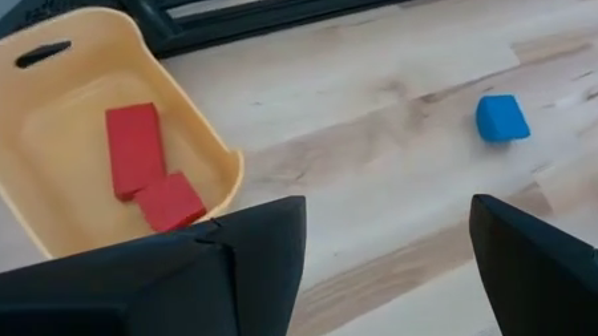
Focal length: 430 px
(1) Can I get the width of the small blue block seen at (x=500, y=121)?
Solution: I'd say 3.7 centimetres.
(2) Compute the depth of the orange plastic bin in camera coordinates.
Solution: 27.0 centimetres.
(3) How far is the orange plastic bin seen at (x=31, y=92) to the small red cube block seen at (x=169, y=202)?
Solution: roughly 11.7 centimetres
